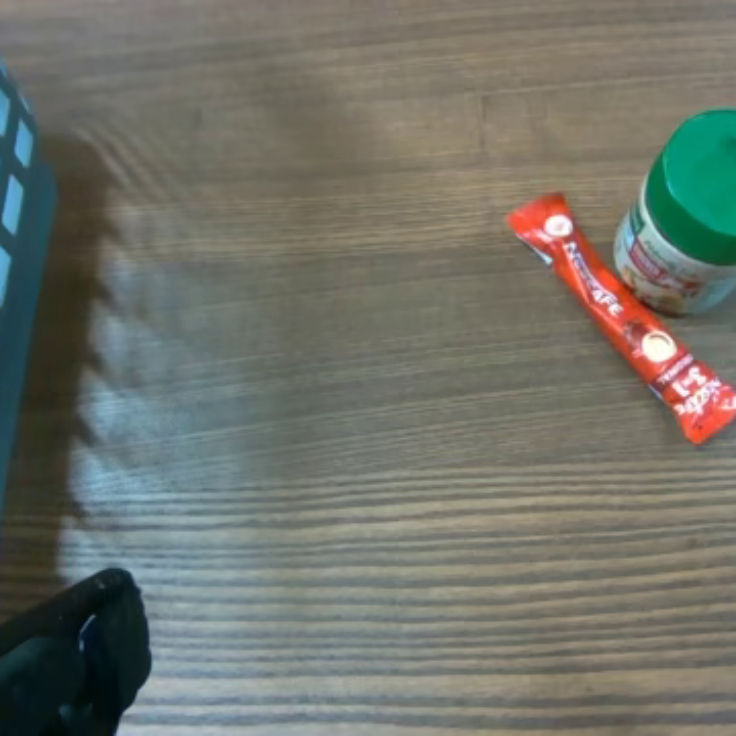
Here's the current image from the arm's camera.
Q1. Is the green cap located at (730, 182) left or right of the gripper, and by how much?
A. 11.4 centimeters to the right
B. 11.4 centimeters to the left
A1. A. 11.4 centimeters to the right

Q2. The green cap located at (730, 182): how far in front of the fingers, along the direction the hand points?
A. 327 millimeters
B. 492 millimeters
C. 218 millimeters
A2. C. 218 millimeters

